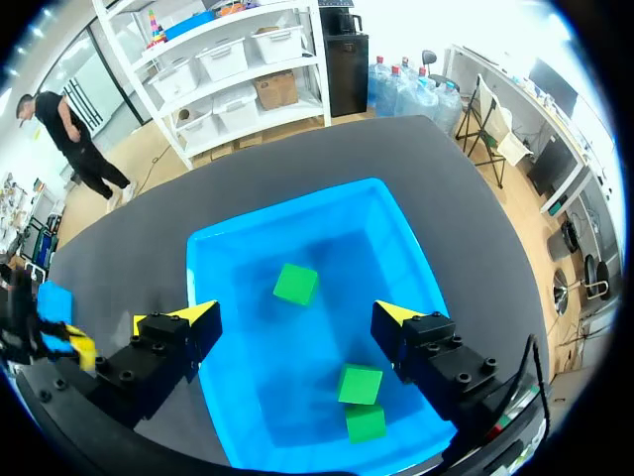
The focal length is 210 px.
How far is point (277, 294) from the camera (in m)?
0.164
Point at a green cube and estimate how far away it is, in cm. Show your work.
Position in the image: (295, 287)
Edges: (279, 277), (313, 291)
Span in pixels = sqrt((313 - 279)**2 + (291 - 277)**2) = 37 px
Real span ~ 3.0 cm
Depth = focal length * real span / span in pixels = 210 * 3.0 / 37 = 17.0 cm
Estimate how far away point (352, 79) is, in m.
1.179
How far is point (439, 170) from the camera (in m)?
0.243
